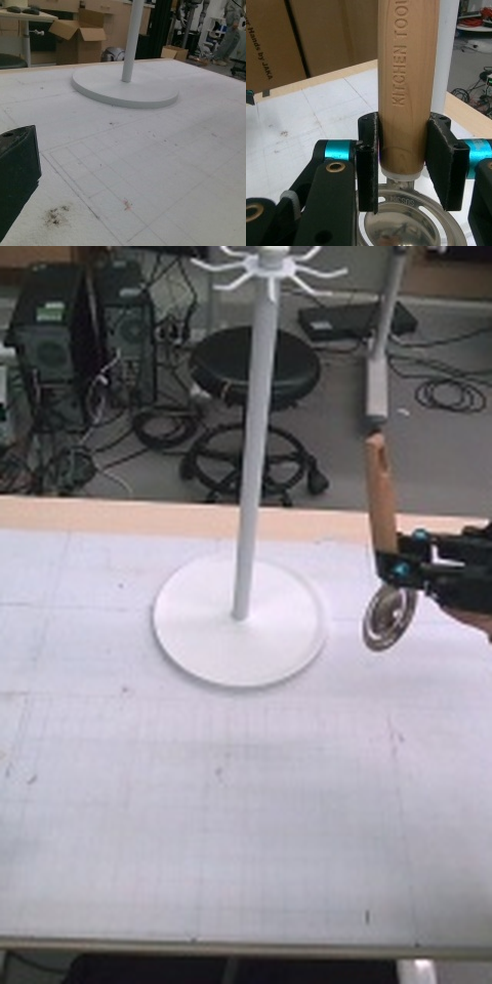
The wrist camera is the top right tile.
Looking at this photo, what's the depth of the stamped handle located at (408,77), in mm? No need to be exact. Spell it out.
Eighty-seven millimetres.
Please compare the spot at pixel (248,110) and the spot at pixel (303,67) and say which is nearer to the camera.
The spot at pixel (248,110).
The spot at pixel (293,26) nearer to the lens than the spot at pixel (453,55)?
Yes.
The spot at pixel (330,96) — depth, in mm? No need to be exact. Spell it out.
Six hundred eight millimetres.
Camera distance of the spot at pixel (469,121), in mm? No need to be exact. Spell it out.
Four hundred ninety-three millimetres.
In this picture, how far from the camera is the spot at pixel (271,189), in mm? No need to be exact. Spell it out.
Three hundred eighty-six millimetres.
